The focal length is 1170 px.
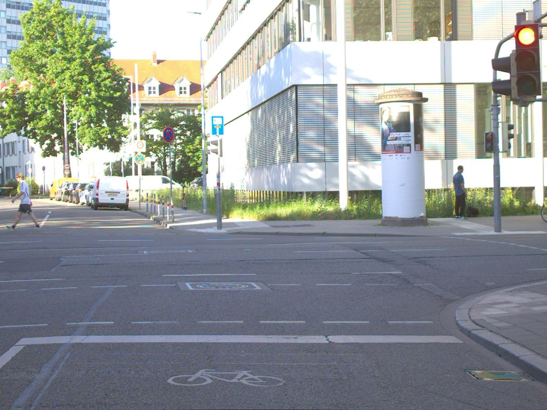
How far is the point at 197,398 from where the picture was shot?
8.46m

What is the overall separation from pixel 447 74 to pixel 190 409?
40.8 m

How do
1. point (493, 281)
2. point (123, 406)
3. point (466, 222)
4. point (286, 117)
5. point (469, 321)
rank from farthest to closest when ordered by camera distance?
point (286, 117) → point (466, 222) → point (493, 281) → point (469, 321) → point (123, 406)

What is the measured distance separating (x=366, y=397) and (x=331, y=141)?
3884cm

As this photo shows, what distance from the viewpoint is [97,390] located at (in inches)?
343

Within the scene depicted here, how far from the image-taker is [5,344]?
1136cm

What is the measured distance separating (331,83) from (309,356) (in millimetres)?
37166

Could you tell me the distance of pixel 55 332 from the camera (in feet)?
39.2

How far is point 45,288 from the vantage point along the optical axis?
1693cm

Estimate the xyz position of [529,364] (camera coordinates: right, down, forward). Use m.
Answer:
(2.19, 1.36, 10.07)

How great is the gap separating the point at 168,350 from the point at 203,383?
5.77 ft

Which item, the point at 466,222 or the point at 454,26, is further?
the point at 454,26

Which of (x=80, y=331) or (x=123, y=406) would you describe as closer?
(x=123, y=406)

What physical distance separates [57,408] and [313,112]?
1558 inches

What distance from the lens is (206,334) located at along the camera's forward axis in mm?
11832

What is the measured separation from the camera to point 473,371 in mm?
9869

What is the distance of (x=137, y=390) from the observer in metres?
8.69

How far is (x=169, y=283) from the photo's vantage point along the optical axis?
17.2 metres

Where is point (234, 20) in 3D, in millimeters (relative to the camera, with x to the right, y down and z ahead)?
(-2664, -12387, 79047)

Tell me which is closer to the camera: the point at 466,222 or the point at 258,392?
the point at 258,392

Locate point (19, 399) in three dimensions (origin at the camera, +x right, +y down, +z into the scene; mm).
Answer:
(-1818, 1384, 8373)

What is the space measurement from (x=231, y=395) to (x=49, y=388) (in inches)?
54.1

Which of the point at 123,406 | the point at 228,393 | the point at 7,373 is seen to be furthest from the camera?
the point at 7,373
